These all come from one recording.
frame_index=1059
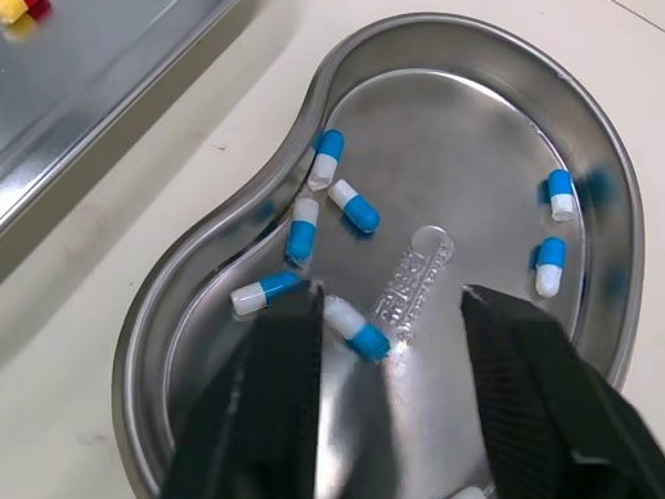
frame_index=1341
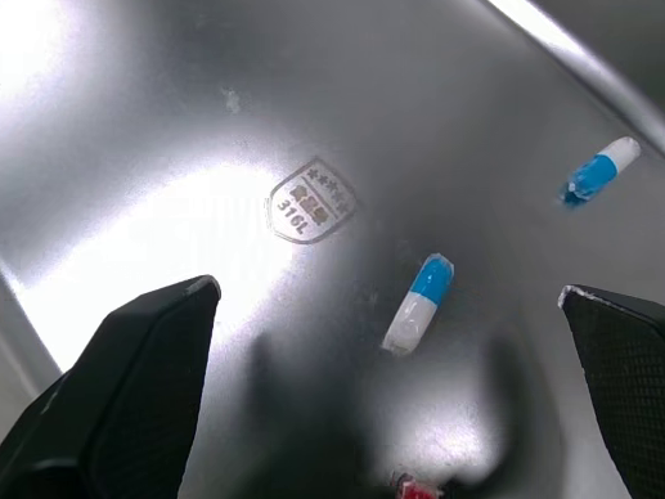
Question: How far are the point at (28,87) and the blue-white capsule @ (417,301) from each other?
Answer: 128 mm

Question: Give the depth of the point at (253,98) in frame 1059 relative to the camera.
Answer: 177 mm

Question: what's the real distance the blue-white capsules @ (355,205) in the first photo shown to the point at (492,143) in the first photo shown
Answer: 64 mm

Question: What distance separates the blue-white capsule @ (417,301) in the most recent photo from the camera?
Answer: 126 mm

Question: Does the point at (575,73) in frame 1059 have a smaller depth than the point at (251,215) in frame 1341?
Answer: no

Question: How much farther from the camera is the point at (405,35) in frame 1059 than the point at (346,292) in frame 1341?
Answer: 42 mm

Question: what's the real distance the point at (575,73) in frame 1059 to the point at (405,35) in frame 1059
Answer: 87 mm

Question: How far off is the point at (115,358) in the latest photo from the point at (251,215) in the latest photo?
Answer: 75 mm

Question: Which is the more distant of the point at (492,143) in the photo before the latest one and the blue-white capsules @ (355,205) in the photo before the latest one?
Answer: the point at (492,143) in the photo before the latest one

